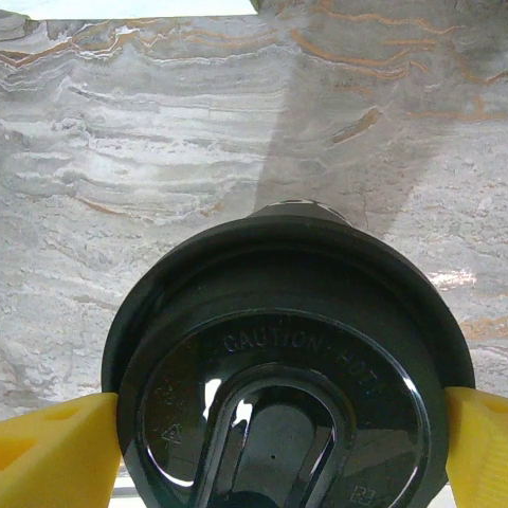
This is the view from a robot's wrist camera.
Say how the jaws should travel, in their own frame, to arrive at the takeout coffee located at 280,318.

Go 0.0 inches left, 1.1 inches up and 0.2 inches back.

